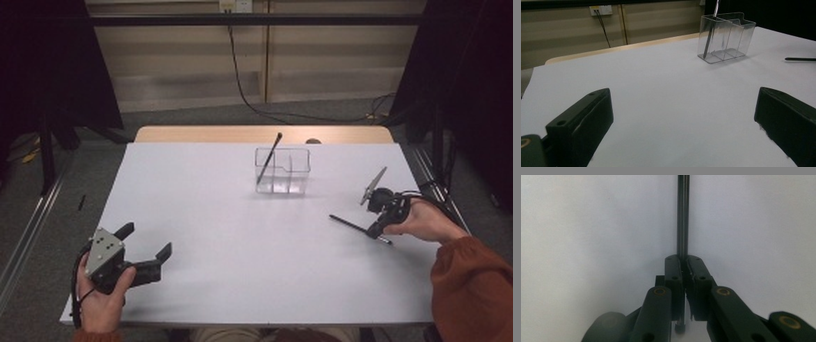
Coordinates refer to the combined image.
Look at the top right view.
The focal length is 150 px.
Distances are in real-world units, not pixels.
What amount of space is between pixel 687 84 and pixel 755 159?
0.540ft

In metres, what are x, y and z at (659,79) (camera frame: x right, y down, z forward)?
(-0.020, -0.010, 0.314)

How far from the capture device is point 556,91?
0.919 feet

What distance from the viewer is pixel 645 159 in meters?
0.173

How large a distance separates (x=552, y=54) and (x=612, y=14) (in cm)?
59.8

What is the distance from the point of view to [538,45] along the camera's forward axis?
1.162 metres

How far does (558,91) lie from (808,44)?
0.691 m

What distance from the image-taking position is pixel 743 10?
125.5 centimetres

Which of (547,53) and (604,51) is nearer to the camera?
(604,51)

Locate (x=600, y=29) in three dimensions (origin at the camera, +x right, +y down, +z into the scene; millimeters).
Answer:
(-608, -482, 1339)

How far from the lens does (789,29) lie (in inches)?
37.84

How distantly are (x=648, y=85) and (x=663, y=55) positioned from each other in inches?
5.64

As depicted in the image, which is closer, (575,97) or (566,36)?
(575,97)

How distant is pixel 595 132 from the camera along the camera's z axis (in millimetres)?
71

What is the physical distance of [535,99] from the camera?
0.262 metres

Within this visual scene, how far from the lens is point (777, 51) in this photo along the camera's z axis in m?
0.432

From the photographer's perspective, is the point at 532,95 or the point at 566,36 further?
the point at 566,36
